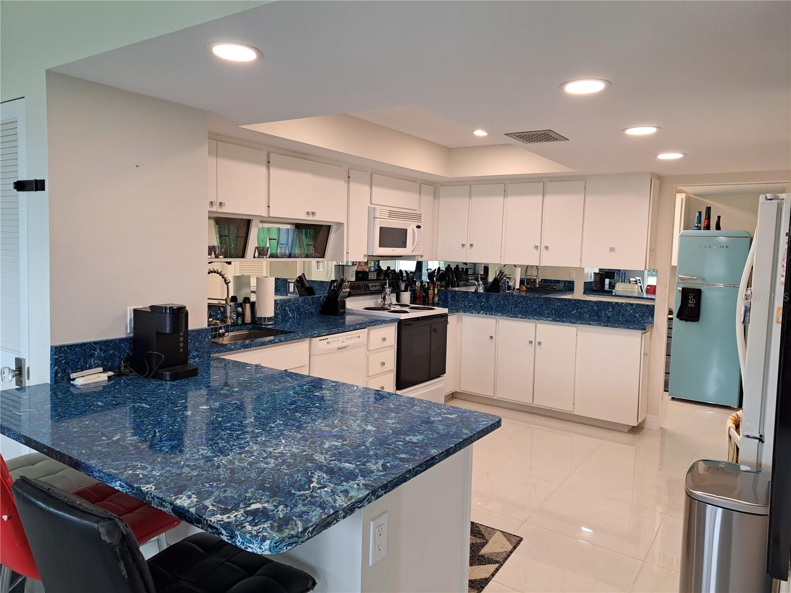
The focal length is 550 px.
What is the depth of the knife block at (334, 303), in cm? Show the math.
Opposite edges: (321, 306), (345, 306)
Physical size ≈ 20.4 cm
Apparent size = 345 - 321 = 24 px
Depth = focal length · physical size / apparent size = 550 · 20.4 / 24 = 467.5 cm
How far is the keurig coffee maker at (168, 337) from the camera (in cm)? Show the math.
Opposite edges: (166, 304), (166, 380)
Physical size ≈ 33.4 cm
Apparent size = 380 - 304 = 76 px
Depth = focal length · physical size / apparent size = 550 · 33.4 / 76 = 241.7 cm
